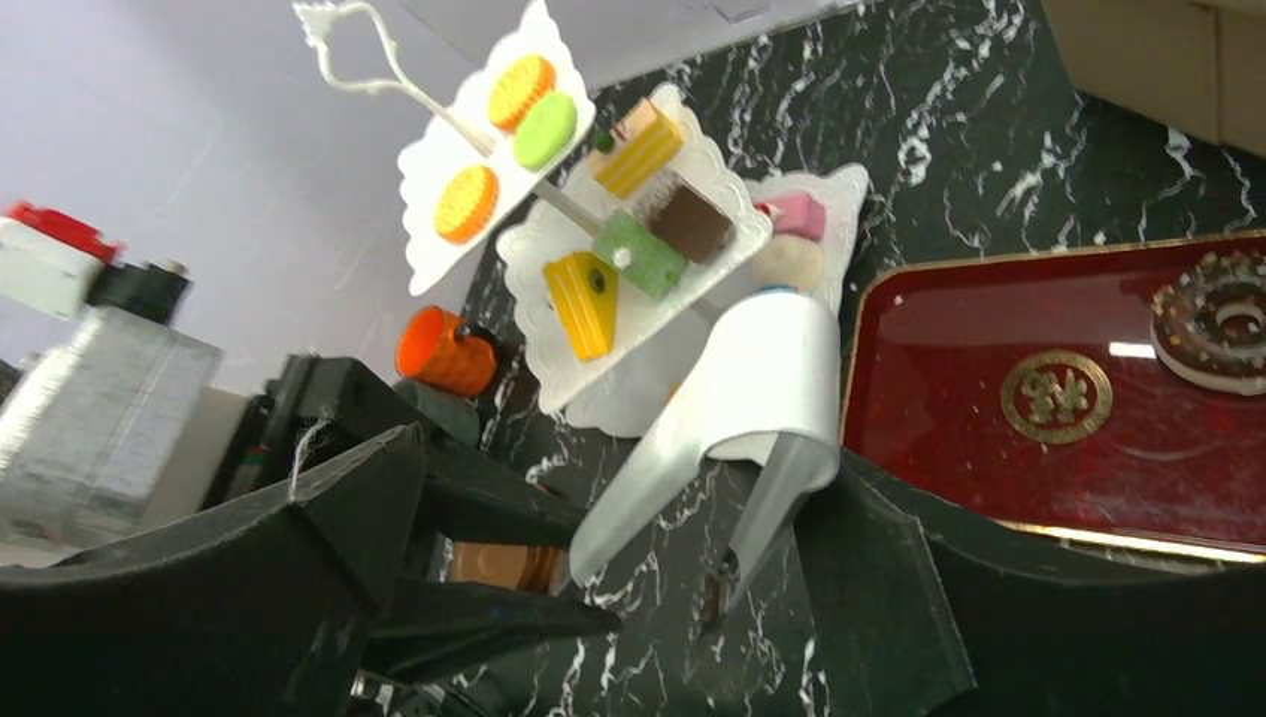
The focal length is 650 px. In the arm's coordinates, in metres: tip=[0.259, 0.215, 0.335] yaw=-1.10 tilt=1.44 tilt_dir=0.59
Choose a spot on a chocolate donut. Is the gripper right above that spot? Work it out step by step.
Chocolate donut: at (1211, 306)
Where the gripper would land: (985, 609)
Gap right in the picture ≈ 0.146 m
Gap up in the picture ≈ 0.122 m
Picture right, in the arm's axes = (cos(yaw), sin(yaw)) = (cos(-1.10), sin(-1.10)) = (0.454, -0.891)
Picture up, in the arm's axes = (-sin(yaw), cos(yaw)) = (0.891, 0.454)
Move = gap right × picture right + gap up × picture up = 0.146 × (0.454, -0.891) + 0.122 × (0.891, 0.454) = (0.175, -0.075) m
Goal = tip + move = (0.259, 0.215) + (0.175, -0.075) = (0.434, 0.140) m
Distance to move = √(0.175² + (-0.075)²) = 0.190 m
Lined up (within 0.02 m)? 0.190 ≥ 0.02, so no
